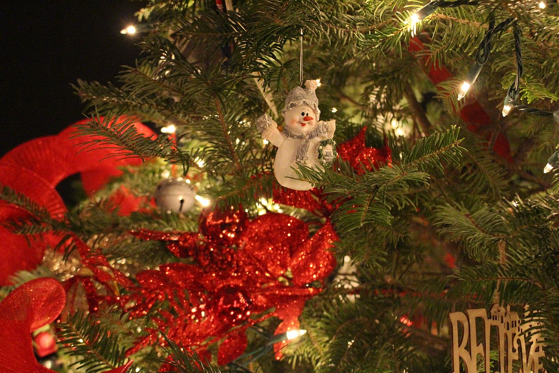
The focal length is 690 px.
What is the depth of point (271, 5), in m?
0.486
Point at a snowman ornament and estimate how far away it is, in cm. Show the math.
Location: (299, 137)
Edges: (294, 188), (306, 81)
Span in pixels = sqrt((306 - 294)**2 + (188 - 81)**2) = 108 px
Physical span ~ 8.0 cm
Depth = focal length * physical span / span in pixels = 690 * 8.0 / 108 = 51.1 cm
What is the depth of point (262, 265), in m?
0.596
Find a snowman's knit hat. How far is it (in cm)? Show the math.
Location: (303, 98)
Edges: (282, 109), (317, 86)
Span in pixels = sqrt((317 - 282)**2 + (109 - 86)**2) = 42 px
Physical span ~ 3.1 cm
Depth = focal length * physical span / span in pixels = 690 * 3.1 / 42 = 50.9 cm
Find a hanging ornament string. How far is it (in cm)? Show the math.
Location: (502, 263)
Edges: (496, 303), (503, 240)
Span in pixels = sqrt((503 - 496)**2 + (303 - 240)**2) = 63 px
Physical span ~ 4.6 cm
Depth = focal length * physical span / span in pixels = 690 * 4.6 / 63 = 50.4 cm
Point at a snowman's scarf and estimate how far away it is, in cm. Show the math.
Location: (305, 141)
Edges: (295, 155), (322, 124)
Span in pixels = sqrt((322 - 295)**2 + (155 - 124)**2) = 41 px
Physical span ~ 3.1 cm
Depth = focal length * physical span / span in pixels = 690 * 3.1 / 41 = 52.2 cm
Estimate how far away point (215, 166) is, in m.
0.568
